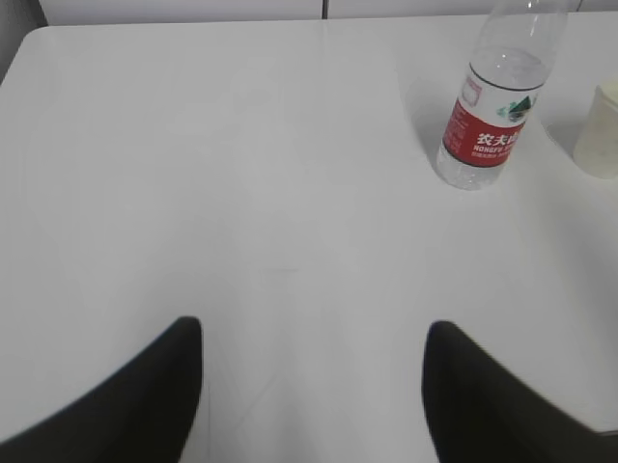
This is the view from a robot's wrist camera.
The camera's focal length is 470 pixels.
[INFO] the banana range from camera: not in frame
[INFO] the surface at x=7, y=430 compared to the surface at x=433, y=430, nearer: the surface at x=433, y=430
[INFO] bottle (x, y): x=492, y=107
